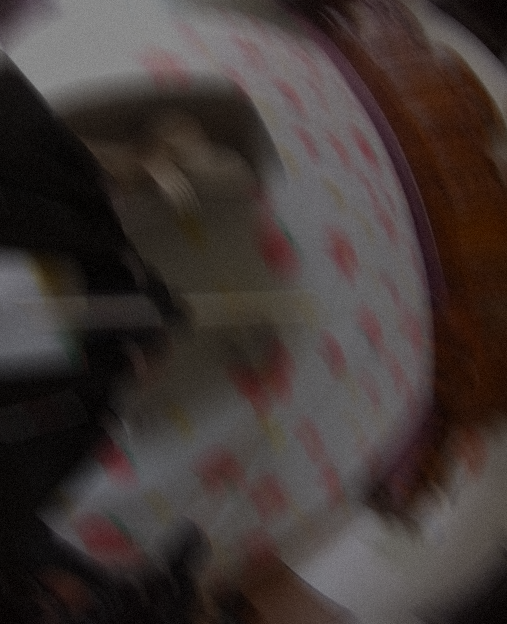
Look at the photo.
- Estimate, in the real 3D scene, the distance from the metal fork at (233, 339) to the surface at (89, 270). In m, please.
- 0.143 metres
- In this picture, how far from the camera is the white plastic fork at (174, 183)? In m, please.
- 0.164 metres
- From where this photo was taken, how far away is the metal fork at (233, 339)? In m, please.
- 0.197 metres
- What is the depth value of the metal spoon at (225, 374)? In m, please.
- 0.204 metres
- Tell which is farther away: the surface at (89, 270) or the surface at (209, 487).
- the surface at (209, 487)
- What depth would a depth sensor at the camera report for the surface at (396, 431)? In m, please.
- 0.411 metres
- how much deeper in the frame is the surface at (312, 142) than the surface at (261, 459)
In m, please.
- 0.037 metres
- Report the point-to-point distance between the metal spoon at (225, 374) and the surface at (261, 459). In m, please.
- 0.119 metres
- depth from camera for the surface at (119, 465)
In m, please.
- 0.160 metres
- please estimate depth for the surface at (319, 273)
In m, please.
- 0.265 metres
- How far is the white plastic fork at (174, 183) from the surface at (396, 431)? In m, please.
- 0.603 metres
